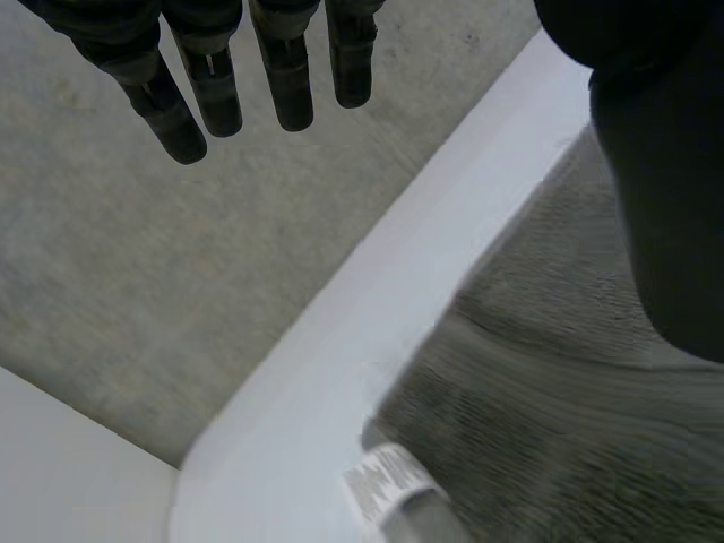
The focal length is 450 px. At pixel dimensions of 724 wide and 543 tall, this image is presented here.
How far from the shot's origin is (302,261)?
65.3 cm

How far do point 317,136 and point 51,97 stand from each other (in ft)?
1.08

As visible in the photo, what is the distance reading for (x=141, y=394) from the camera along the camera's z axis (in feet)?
2.01

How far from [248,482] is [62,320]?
13.78 inches

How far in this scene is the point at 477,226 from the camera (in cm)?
40.1

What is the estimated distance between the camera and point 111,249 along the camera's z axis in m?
0.58

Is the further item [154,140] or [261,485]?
[154,140]

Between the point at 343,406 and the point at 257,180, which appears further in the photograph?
the point at 257,180

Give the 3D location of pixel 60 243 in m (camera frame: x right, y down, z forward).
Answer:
(-0.385, -0.040, 0.561)

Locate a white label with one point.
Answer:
(385, 481)

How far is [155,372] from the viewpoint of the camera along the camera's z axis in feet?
2.02

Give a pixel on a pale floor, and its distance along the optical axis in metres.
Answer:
[137,226], 0.584 metres

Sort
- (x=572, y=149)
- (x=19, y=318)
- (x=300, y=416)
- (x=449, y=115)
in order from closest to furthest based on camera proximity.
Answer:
(x=572, y=149) → (x=300, y=416) → (x=19, y=318) → (x=449, y=115)

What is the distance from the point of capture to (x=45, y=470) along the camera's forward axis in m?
0.47

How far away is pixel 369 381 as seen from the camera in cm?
36.6

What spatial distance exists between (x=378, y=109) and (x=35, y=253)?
1.633ft

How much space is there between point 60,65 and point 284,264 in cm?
36.7

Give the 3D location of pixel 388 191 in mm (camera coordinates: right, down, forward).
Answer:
(39, -127, 676)

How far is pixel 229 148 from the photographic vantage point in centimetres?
60.3

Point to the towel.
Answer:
[554,386]
